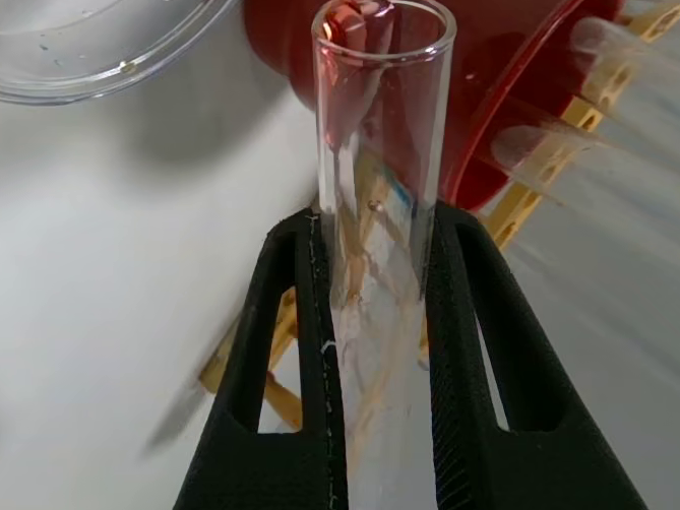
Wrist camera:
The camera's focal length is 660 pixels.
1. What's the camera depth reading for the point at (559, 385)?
133 millimetres
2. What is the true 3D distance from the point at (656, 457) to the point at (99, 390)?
389 millimetres
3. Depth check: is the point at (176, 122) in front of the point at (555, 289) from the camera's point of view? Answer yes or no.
yes
